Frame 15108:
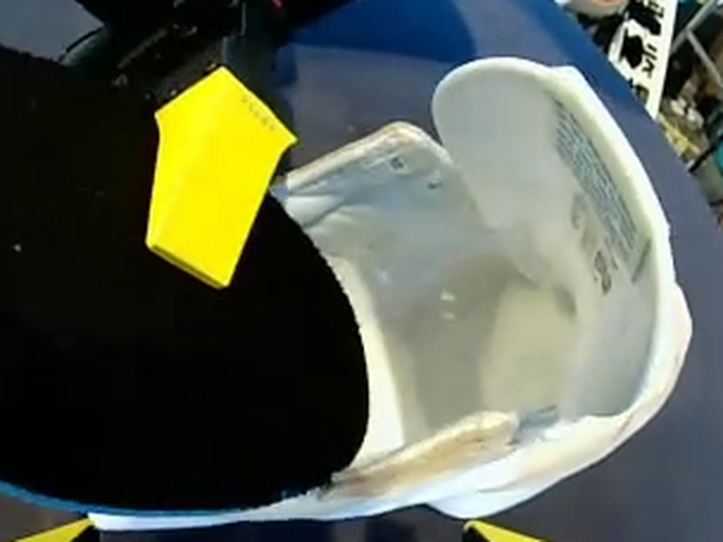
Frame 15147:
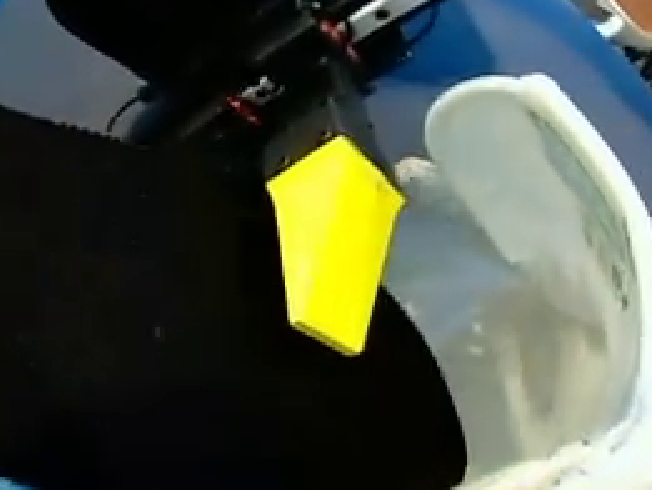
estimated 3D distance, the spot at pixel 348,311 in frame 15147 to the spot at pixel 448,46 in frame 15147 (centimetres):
38.2
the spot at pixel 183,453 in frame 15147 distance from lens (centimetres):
6.9
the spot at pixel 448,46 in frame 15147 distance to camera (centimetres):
41.8
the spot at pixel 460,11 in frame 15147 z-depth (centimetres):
47.2
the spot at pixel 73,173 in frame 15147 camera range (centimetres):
7.7
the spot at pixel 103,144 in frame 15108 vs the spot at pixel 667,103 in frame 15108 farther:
spot at pixel 667,103 in frame 15108
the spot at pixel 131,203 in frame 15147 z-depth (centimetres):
8.4
